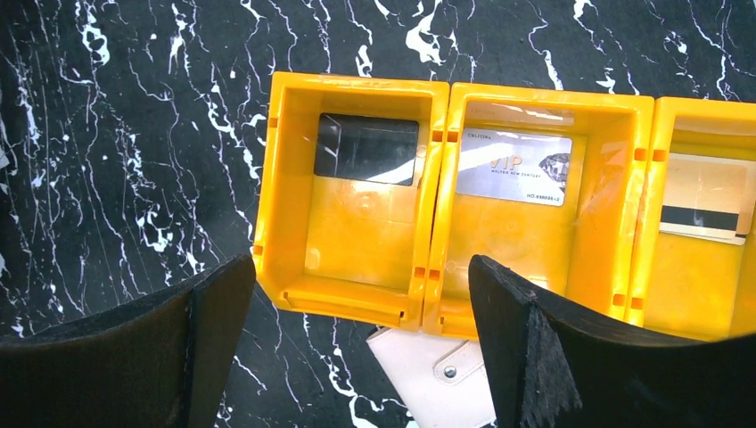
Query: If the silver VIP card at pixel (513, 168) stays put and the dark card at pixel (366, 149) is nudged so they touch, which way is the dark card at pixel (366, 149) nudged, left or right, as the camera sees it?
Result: right
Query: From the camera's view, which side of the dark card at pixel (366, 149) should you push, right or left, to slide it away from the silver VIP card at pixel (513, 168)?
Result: right
